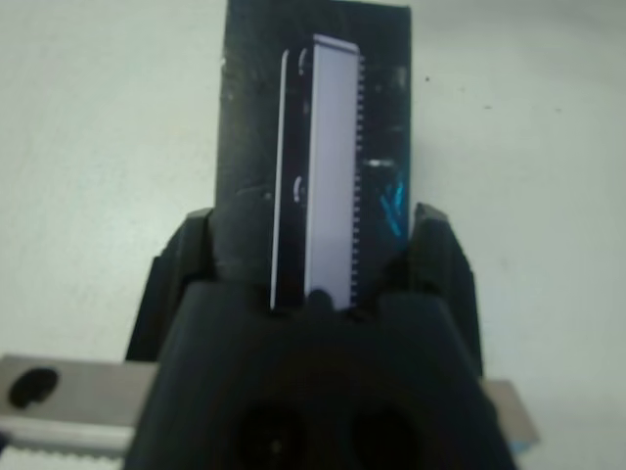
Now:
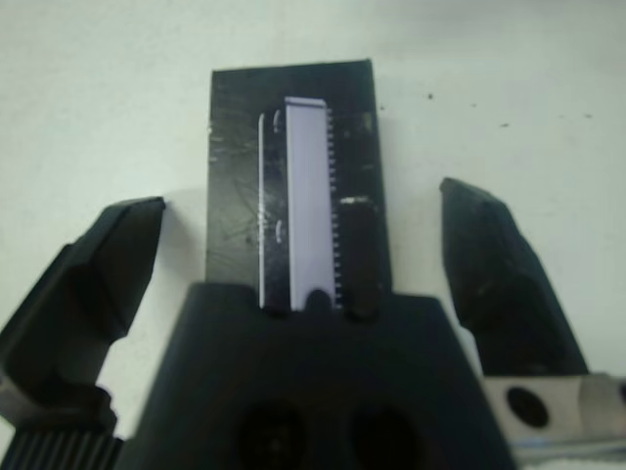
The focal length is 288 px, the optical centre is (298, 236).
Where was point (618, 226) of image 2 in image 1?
[578, 199]
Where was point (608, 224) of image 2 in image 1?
[570, 197]
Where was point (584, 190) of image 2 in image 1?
[549, 167]
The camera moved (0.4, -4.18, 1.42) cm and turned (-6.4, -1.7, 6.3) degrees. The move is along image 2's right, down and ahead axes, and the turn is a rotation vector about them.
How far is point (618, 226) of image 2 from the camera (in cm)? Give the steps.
Match in image 1: (578, 199)
Lens distortion: too large to triangulate
Depth ≈ 10.9 cm
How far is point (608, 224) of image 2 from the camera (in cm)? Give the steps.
Match in image 1: (570, 197)
Lens distortion: too large to triangulate
Depth ≈ 10.9 cm
